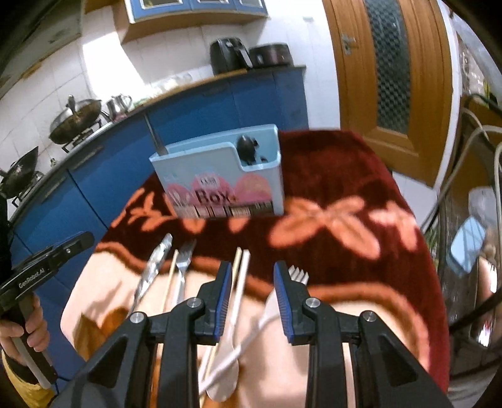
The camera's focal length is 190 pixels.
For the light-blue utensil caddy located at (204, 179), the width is 13.1 cm.
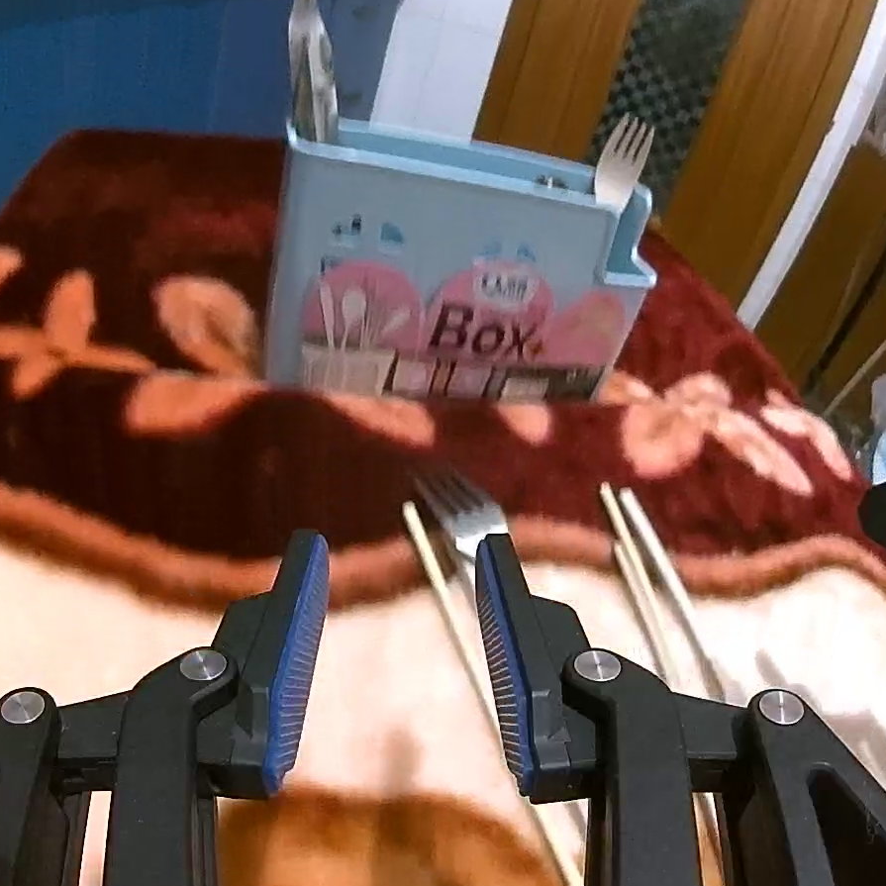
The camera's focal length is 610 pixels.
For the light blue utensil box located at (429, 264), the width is 12.9 cm.
